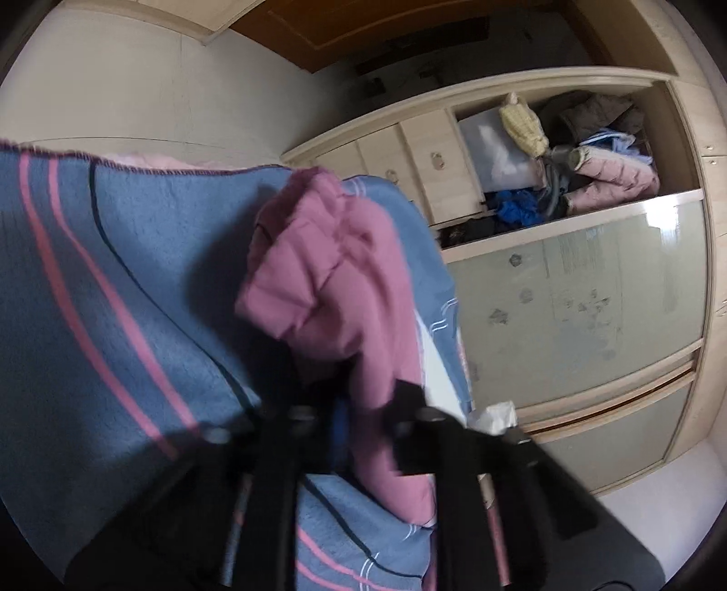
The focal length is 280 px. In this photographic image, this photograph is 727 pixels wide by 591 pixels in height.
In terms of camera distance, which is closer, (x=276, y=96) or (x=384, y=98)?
(x=276, y=96)

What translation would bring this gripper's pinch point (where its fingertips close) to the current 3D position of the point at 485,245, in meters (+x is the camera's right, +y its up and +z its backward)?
(0.423, 0.189, -0.754)

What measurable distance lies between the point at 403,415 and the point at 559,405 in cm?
130.1

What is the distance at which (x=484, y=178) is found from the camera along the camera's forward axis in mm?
888

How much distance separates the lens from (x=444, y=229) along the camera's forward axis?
993 millimetres

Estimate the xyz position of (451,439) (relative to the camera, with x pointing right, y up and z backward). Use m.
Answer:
(0.025, -0.042, -0.068)

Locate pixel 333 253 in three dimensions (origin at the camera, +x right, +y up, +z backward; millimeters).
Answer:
(-9, 12, -90)

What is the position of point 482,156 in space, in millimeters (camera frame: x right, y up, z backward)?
(439, 490, -869)

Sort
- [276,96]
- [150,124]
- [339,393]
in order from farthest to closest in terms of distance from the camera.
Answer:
[276,96] → [150,124] → [339,393]

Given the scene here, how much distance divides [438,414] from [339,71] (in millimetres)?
2767

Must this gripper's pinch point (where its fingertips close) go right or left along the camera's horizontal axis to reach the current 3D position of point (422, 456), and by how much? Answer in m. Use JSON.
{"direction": "right", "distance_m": 0.019}

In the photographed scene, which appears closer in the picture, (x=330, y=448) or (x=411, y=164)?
(x=330, y=448)

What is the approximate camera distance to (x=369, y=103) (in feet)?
7.958

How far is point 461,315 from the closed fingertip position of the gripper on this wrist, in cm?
94.5

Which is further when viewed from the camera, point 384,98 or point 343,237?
point 384,98

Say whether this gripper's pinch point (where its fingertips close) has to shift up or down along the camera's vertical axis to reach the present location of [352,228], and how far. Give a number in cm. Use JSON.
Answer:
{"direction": "up", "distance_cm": 5.7}

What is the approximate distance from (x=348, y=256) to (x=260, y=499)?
7.7 cm

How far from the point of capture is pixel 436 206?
958 millimetres

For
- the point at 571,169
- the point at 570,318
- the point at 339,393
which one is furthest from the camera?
the point at 570,318

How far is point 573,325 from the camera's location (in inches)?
33.58

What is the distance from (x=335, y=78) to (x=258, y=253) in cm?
247.2

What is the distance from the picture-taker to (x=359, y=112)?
2072 millimetres

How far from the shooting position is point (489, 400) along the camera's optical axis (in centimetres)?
104.6

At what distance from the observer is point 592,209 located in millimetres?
750

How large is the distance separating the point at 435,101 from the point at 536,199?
1.661 feet

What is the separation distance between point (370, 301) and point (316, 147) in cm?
109.9

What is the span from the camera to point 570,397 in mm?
914
